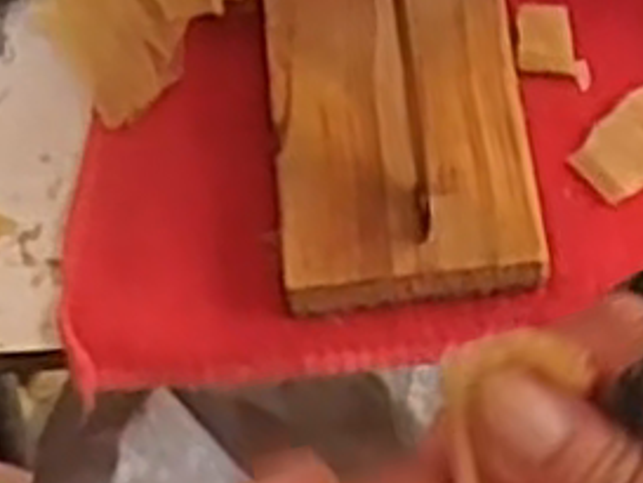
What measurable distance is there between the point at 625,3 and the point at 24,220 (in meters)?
0.161

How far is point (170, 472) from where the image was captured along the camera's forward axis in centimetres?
58.5

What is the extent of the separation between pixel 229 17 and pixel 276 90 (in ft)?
0.106

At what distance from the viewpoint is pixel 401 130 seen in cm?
37.8

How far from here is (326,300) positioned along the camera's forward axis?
36.5 cm

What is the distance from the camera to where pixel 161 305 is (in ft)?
1.237

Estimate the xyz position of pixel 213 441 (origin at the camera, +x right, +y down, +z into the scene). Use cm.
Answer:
(-4.0, 7.4, 59.8)

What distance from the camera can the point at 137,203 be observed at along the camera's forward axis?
1.291 feet

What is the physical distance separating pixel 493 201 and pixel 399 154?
25 millimetres

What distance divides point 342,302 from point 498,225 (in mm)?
40

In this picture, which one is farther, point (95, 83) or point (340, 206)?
point (95, 83)

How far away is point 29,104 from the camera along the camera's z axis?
0.417 m

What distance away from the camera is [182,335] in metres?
0.375

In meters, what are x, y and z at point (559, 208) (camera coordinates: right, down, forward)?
(0.057, -0.008, 0.380)

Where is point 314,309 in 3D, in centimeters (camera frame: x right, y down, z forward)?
(-0.2, 1.6, 36.7)

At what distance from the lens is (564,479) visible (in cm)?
26.4

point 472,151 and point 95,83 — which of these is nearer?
point 472,151

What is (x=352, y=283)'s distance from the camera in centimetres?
36.3

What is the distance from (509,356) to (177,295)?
0.127 metres
